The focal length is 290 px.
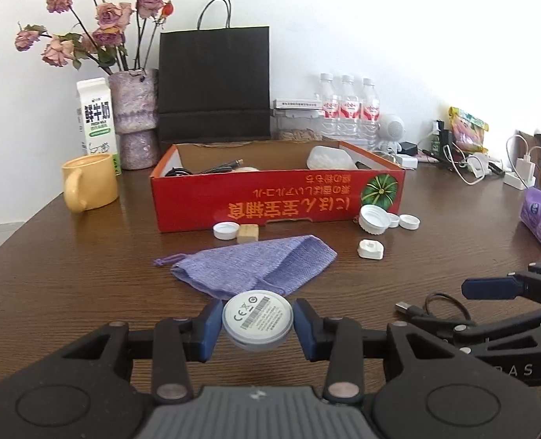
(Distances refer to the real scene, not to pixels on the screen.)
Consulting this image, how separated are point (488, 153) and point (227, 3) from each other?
1033 millimetres

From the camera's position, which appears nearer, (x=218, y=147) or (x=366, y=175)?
(x=366, y=175)

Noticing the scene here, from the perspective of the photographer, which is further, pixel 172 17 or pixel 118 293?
pixel 172 17

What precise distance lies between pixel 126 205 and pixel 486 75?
3.970 feet

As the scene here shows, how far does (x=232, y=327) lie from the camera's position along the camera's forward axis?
12.6 centimetres

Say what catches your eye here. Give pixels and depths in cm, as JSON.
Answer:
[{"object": "white round disc", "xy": [258, 320], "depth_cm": 13.0}, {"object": "purple drawstring pouch", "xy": [256, 264], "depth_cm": 24.2}]

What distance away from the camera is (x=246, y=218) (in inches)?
13.92

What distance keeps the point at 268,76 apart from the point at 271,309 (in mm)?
591

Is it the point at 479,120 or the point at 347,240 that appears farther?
the point at 479,120

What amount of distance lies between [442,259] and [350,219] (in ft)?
0.44

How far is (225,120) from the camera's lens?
2.084 feet

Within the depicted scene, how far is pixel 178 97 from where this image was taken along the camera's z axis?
1.968ft

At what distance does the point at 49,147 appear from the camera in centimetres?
66.5

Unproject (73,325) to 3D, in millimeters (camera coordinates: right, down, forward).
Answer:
(-162, 86, 191)

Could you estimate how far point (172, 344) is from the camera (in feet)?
0.25

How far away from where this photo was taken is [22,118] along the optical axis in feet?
1.99

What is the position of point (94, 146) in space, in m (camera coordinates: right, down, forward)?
(-0.381, -0.166, 0.544)

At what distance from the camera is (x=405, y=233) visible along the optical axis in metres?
0.35
